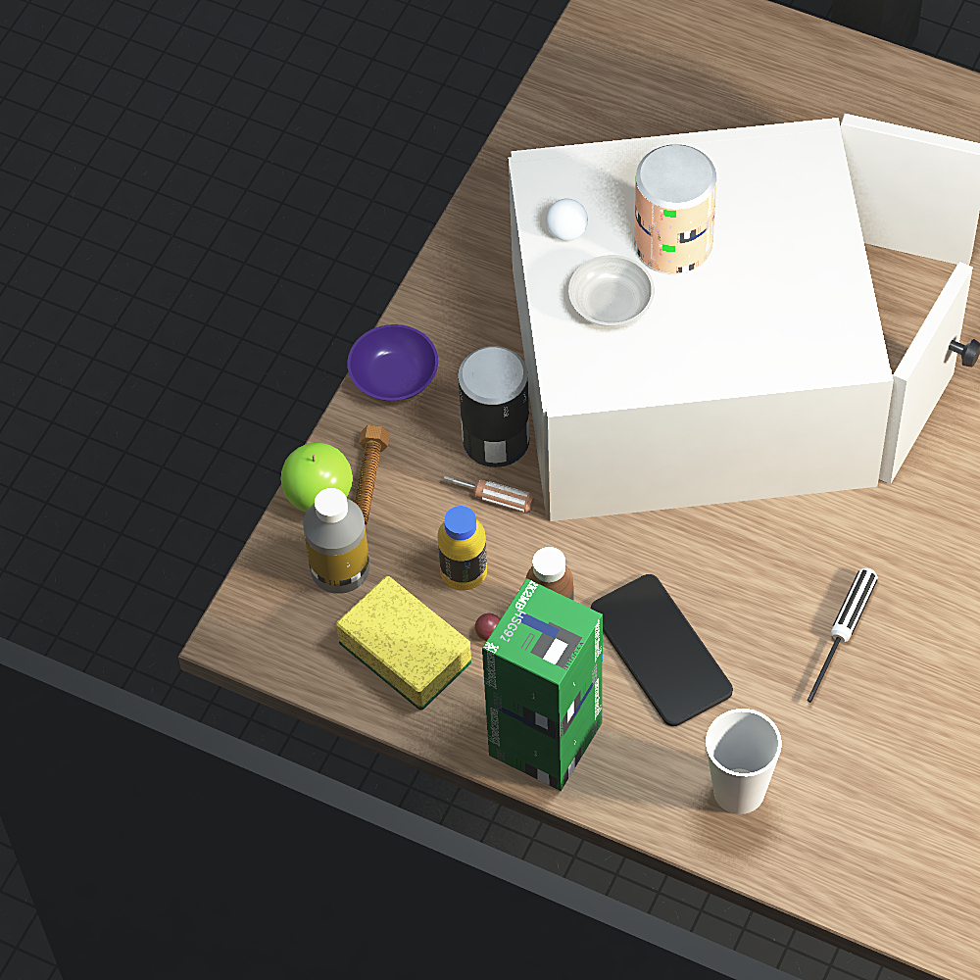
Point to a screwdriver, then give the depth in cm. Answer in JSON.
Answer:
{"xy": [849, 615], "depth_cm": 290.3}

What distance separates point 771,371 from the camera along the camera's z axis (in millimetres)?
2847

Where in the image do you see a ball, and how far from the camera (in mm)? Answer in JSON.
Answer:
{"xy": [566, 220], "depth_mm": 2899}

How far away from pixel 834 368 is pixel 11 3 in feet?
6.774

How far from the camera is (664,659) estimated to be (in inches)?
114.05

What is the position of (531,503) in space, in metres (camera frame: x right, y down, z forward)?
(0.040, 0.013, 2.986)

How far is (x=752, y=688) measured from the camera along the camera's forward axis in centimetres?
288.8

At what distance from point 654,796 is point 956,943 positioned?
0.303 m

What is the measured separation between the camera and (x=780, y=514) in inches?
117.48

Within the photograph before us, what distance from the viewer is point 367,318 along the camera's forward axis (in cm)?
423.0

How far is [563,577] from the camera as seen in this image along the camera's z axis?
2.843 meters

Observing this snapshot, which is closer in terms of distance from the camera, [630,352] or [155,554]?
[630,352]

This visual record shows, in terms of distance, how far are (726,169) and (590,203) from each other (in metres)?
0.137

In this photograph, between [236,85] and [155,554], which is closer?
[155,554]

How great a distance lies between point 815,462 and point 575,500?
23.1 centimetres

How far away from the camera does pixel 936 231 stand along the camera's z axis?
3.092 m

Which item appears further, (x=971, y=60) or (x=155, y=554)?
(x=971, y=60)

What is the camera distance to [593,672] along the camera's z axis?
2.755 meters

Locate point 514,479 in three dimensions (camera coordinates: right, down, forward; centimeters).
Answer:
(2.3, -1.0, 301.3)
